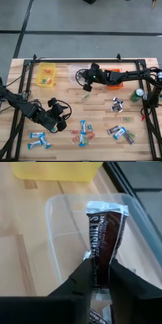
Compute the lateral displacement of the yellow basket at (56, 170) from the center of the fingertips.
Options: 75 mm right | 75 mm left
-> 75 mm left
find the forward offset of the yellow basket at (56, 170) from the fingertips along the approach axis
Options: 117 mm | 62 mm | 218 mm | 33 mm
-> 218 mm
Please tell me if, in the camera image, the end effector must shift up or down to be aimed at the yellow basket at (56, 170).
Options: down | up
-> up
